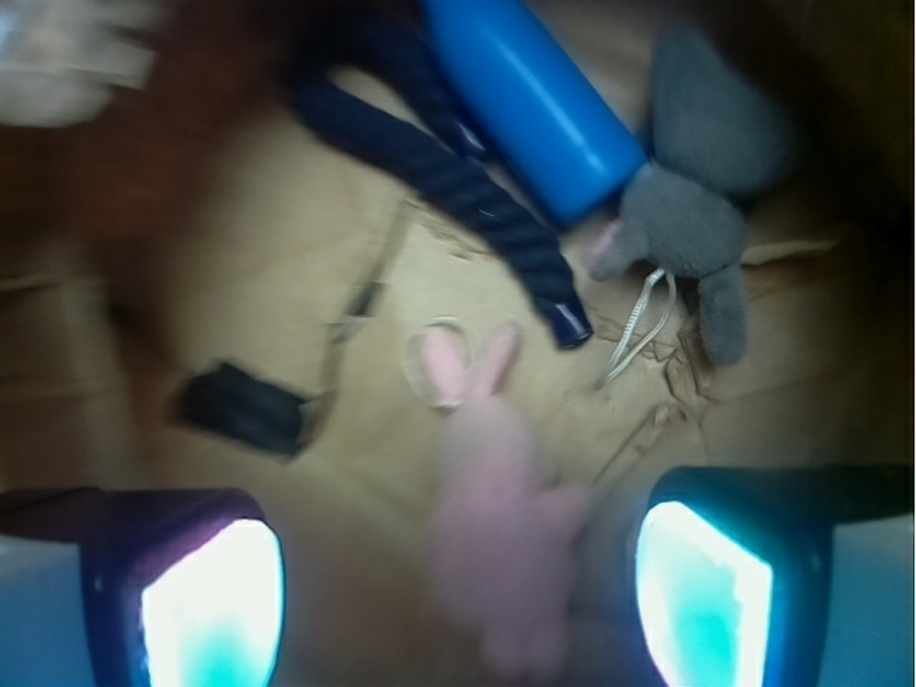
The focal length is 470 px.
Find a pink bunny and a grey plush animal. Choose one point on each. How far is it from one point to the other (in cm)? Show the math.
Pink bunny: pixel (494, 523), depth ≈ 12.8 cm
Grey plush animal: pixel (700, 193), depth ≈ 12.9 cm
Difference across the image ≈ 10.8 cm
Depth difference = 12.9 - 12.8 = 0.1 cm
Straight-line distance = sqrt(difference across the image^2 + depth difference^2) = sqrt(10.8^2 + 0.1^2) = 10.8 cm
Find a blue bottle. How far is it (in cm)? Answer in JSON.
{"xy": [536, 100], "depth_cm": 14.0}
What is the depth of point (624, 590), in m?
0.148
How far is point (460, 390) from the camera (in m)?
0.160
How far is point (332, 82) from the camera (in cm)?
17.7
